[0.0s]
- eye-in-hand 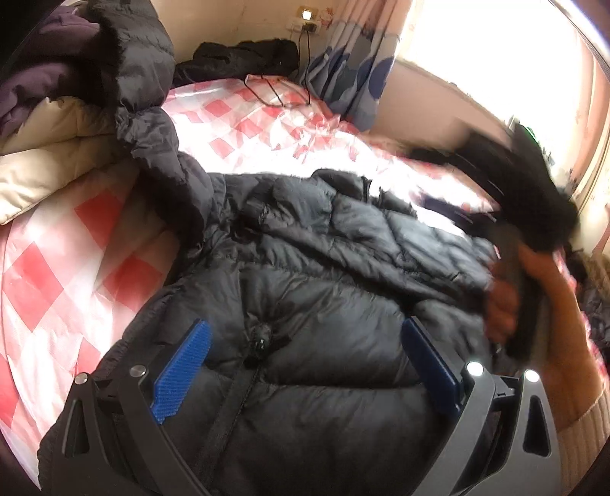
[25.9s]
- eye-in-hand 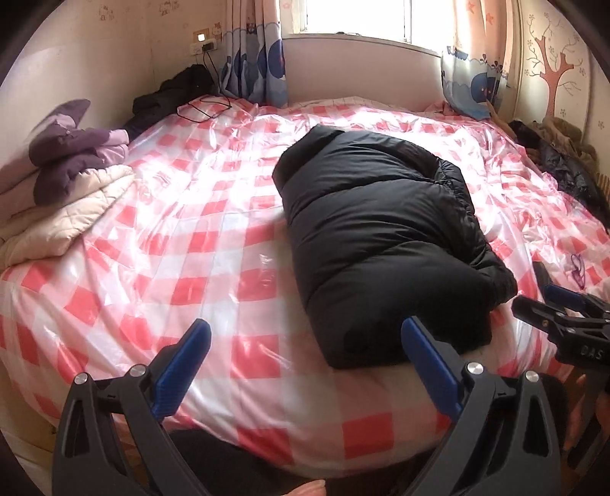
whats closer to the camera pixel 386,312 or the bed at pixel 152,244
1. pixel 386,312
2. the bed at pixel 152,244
1
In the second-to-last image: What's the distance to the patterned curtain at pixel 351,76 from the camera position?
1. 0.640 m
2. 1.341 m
1
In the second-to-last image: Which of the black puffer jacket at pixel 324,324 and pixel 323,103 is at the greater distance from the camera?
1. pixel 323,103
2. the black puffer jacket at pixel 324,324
1
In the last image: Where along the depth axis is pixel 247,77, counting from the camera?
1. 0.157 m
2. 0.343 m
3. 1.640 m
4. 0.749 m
4
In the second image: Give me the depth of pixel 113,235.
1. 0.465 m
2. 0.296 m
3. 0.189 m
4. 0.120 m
2
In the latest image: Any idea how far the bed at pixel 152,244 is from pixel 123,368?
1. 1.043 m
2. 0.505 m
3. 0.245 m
3
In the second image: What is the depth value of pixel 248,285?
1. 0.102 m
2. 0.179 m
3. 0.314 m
3
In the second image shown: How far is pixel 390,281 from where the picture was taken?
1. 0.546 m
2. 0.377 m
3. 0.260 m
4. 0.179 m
4
